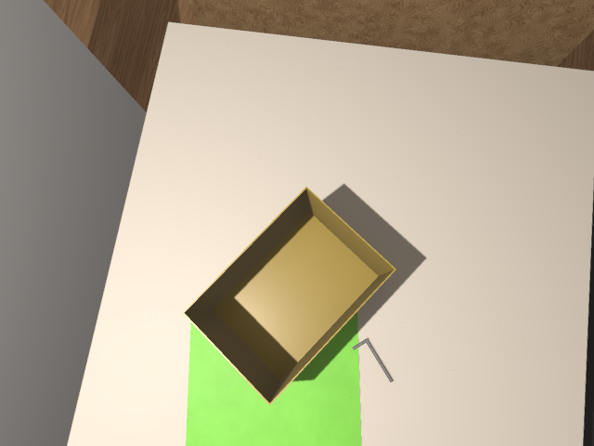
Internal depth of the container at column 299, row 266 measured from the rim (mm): 132
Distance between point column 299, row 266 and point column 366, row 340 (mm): 141
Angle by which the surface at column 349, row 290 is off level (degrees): 0
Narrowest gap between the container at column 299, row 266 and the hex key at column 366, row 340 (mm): 39
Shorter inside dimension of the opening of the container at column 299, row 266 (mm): 139
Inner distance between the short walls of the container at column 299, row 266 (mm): 203
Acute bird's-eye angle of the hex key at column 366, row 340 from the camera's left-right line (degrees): 59
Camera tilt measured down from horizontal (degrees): 79
